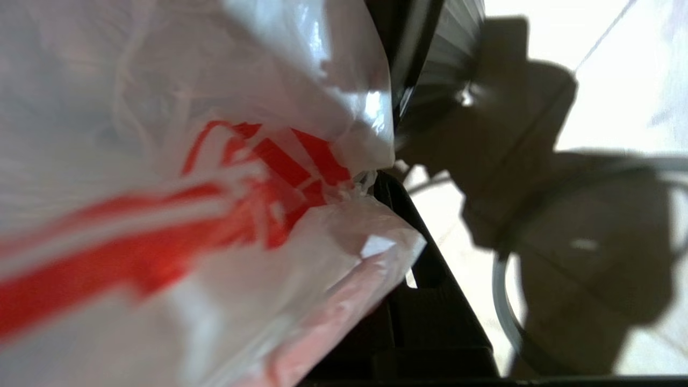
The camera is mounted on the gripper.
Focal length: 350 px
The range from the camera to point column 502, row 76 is 0.310m.
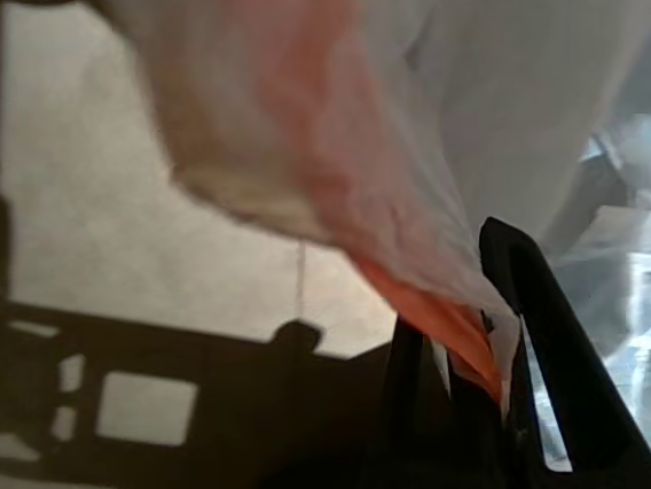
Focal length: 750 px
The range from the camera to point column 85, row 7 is 0.435m.
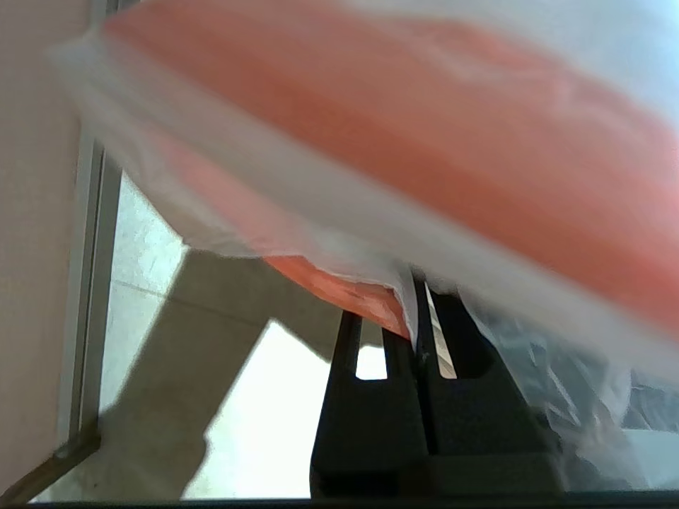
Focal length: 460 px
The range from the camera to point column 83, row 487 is 0.489m.
